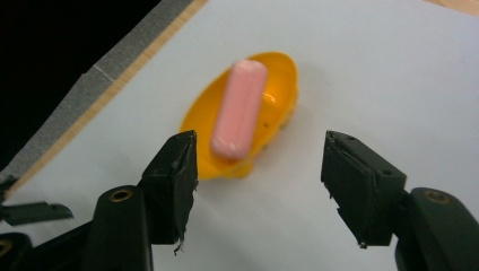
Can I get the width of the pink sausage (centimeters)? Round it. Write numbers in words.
three centimetres
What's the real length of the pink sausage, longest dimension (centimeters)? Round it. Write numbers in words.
eight centimetres
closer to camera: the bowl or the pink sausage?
the pink sausage
